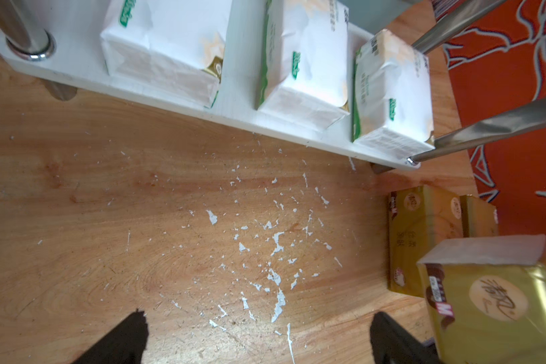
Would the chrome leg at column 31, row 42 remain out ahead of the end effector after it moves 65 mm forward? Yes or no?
Yes
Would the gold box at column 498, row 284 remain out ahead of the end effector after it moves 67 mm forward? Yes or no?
No
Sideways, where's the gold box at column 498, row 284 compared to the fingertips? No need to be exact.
Right: 154 mm
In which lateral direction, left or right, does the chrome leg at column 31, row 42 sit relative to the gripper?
Left
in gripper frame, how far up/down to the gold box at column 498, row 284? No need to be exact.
Down: 23 mm
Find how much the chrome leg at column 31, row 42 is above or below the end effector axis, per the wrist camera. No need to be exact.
Up: 108 mm
